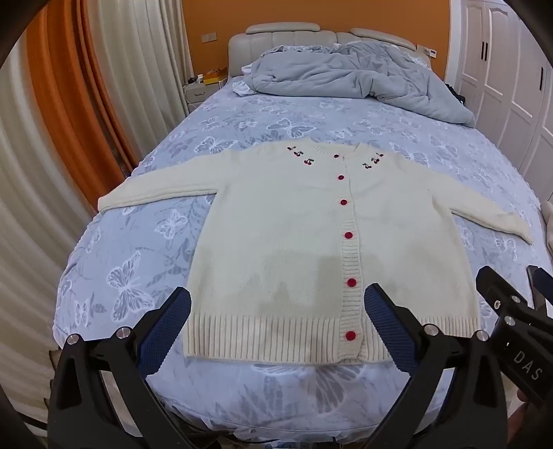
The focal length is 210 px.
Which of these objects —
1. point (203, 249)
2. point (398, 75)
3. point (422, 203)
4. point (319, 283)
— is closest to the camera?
point (319, 283)

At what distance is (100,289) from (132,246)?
4.52 inches

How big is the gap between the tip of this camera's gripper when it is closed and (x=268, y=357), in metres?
0.161

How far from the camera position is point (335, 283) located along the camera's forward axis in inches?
11.10

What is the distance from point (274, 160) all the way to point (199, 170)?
18.4 cm

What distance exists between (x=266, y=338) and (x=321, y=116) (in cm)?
74.8

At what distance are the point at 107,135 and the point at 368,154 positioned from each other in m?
1.312

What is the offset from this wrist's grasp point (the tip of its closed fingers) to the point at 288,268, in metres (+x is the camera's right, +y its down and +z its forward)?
(0.019, 0.029, 0.176)

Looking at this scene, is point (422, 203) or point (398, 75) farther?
point (398, 75)

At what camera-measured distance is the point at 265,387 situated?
0.677ft

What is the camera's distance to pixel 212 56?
156.7cm

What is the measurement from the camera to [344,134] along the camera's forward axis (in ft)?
1.994

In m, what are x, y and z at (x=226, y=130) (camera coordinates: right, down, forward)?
(-0.169, -0.321, 0.664)

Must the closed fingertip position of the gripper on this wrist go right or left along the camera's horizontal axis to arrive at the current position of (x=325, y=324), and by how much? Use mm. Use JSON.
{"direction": "right", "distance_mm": 64}

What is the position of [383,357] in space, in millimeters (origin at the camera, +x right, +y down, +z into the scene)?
(137, 170, 207)

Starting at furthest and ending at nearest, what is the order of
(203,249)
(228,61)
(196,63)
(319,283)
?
1. (196,63)
2. (228,61)
3. (203,249)
4. (319,283)

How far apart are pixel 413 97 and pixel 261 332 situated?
1.264 meters

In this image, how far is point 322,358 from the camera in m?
0.218

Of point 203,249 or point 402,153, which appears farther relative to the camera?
point 402,153

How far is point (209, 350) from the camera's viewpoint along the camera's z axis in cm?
23.3

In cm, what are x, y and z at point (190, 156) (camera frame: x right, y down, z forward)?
(-24.9, -19.9, 56.4)

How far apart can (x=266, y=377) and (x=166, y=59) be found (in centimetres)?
206.5

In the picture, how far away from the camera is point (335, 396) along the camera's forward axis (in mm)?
191

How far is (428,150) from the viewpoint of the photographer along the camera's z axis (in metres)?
0.554

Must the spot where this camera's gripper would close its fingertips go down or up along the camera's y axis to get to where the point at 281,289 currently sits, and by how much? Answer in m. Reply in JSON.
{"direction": "down", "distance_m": 0.056}

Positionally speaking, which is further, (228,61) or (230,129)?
(228,61)

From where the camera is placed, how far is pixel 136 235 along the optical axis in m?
0.377
